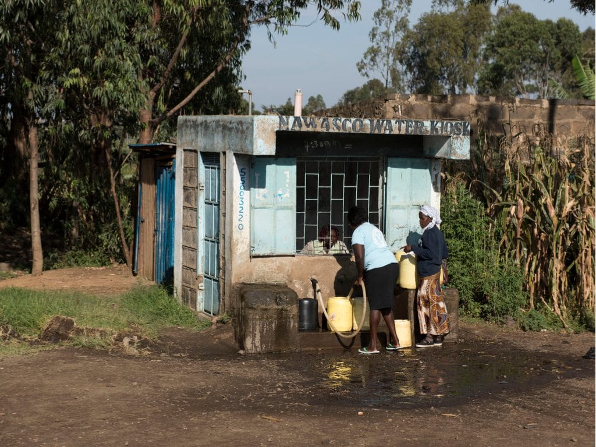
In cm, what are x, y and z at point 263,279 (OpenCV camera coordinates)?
(-40, 66, 944)

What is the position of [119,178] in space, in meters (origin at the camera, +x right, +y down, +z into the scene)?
(-3.50, -0.89, 15.75)

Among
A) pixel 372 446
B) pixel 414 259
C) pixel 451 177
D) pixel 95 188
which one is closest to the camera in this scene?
pixel 372 446

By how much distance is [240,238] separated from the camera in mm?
9289

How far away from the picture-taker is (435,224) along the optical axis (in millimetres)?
8898

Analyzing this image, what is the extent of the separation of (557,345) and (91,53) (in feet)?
27.7

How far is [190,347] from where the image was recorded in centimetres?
888

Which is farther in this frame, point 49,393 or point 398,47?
point 398,47

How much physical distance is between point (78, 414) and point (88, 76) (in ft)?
26.8

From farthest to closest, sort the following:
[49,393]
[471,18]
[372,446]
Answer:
[471,18]
[49,393]
[372,446]

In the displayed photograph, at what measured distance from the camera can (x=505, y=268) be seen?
1036 centimetres

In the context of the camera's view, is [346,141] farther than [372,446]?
Yes

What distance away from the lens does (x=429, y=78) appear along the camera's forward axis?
47625 millimetres

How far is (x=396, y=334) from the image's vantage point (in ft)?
29.2

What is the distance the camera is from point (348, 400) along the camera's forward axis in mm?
6859

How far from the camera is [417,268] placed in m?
9.00

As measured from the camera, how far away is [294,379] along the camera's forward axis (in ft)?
24.6

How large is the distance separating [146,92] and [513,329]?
7.88m

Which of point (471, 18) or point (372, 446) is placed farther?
point (471, 18)

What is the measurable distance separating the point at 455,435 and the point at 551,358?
126 inches

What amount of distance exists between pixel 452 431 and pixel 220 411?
1.81 meters

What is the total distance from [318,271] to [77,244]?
7434 millimetres

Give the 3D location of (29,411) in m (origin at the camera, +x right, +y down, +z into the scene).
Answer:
(-2.08, 1.46, 6.24)
